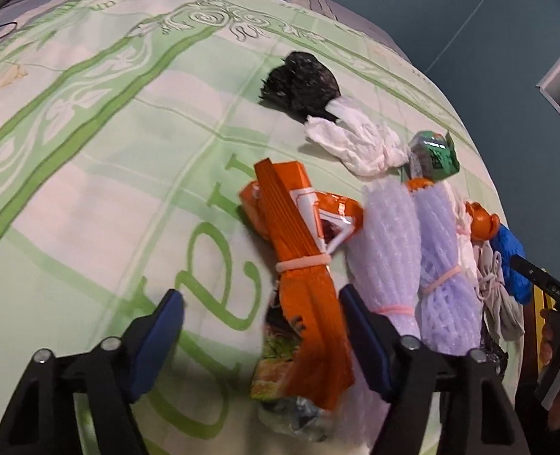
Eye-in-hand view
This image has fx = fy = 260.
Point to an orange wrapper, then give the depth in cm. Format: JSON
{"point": [302, 275], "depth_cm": 12}
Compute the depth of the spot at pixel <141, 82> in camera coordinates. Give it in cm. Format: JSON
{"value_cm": 18}
